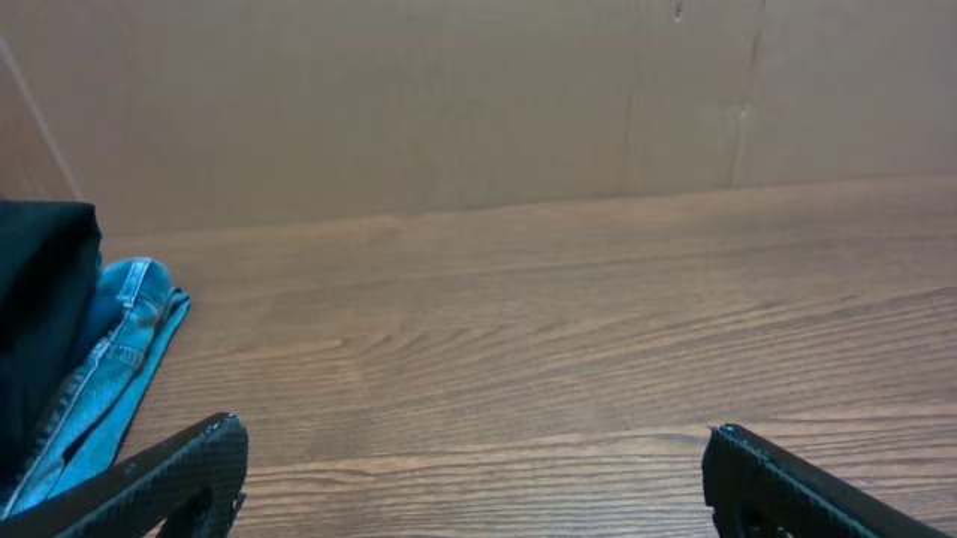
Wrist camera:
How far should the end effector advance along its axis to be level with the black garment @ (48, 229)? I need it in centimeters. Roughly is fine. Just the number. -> 21
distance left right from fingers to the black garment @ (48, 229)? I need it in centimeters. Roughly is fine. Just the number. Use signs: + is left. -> +27
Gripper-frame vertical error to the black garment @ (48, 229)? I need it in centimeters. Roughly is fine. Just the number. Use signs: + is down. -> +4
